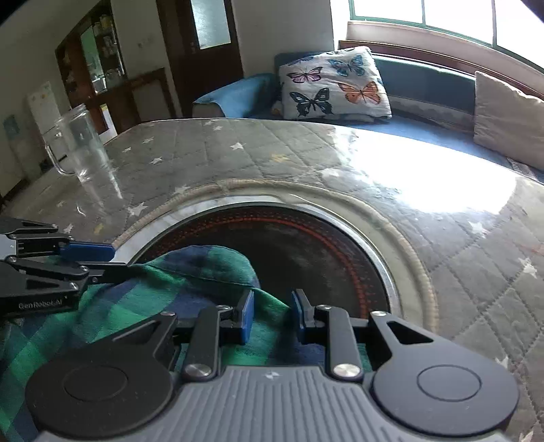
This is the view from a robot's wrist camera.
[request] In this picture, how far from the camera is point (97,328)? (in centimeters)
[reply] In this image, the depth of point (97,328) is roughly 15.1 cm.
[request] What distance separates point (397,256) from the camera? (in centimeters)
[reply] The distance from the camera to point (397,256) is 19.2 cm.
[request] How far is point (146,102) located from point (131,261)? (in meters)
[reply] As the crow flies, point (146,102) to point (131,261) is 3.098 m.
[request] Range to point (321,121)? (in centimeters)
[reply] The distance between the lens and point (321,121) is 128.0 cm.
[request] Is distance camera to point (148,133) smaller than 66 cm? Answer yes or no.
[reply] yes
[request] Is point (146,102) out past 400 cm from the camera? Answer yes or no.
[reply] no
